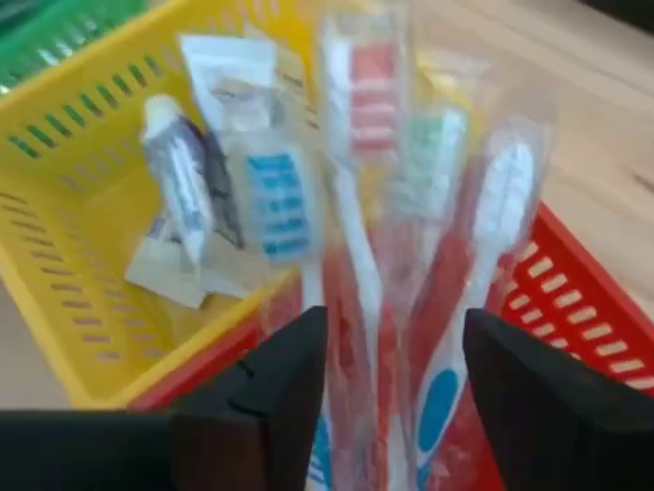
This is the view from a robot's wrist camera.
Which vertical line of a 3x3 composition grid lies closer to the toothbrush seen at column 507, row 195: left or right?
Right

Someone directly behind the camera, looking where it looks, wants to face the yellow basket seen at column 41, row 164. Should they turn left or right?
Left

